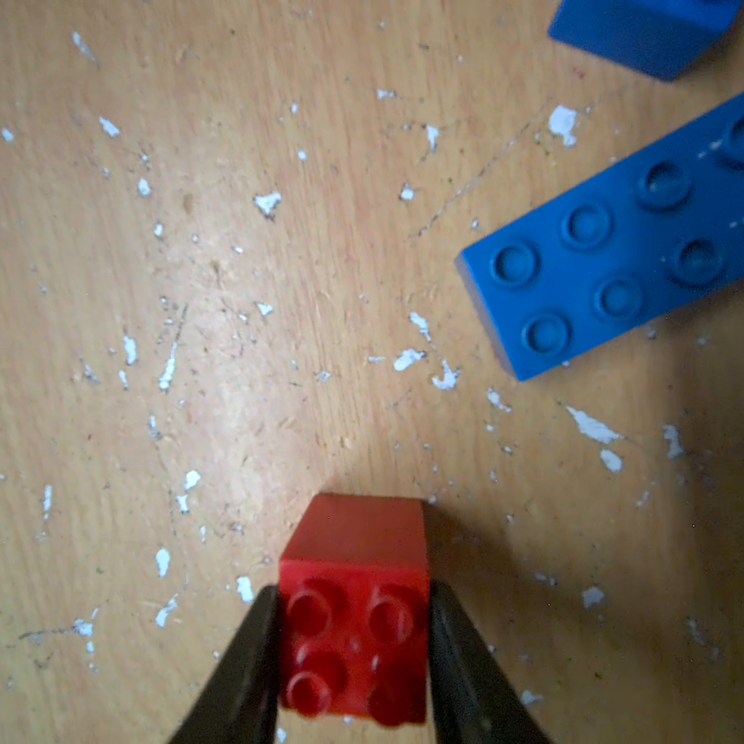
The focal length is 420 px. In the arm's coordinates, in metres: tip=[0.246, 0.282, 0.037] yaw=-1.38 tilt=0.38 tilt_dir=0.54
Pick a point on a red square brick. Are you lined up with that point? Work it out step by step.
Red square brick: pixel (356, 643)
Where the gripper would land: (346, 606)
Offset right in the picture: about 0.003 m
Offset up in the picture: about -0.001 m
Picture right, in the arm's axes = (cos(yaw), sin(yaw)) = (cos(-1.38), sin(-1.38)) = (0.190, -0.982)
Picture up, in the arm's axes = (-sin(yaw), cos(yaw)) = (0.982, 0.190)
Move = offset right * picture right + offset up * picture up = 0.003 * (0.190, -0.982) + (-0.001) * (0.982, 0.190) = (0.000, -0.003) m
Goal = tip + move = (0.246, 0.282) + (0.000, -0.003) = (0.246, 0.279) m
Distance to move = sqrt(0.000^2 + (-0.003)^2) = 0.003 m
Lined up (within 0.02 m)? 0.003 < 0.02, so yes
